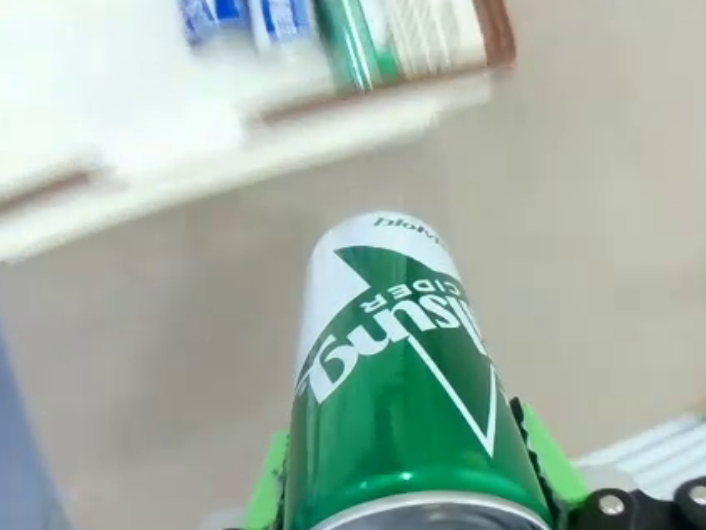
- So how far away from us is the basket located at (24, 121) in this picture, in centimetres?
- 45.3cm
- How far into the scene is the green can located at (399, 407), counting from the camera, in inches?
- 4.4in
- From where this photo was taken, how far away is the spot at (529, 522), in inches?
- 3.7in
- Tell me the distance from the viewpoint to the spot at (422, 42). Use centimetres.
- 41.8cm
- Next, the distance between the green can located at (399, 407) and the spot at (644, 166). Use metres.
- 0.541m
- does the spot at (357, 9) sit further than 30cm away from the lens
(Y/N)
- Y
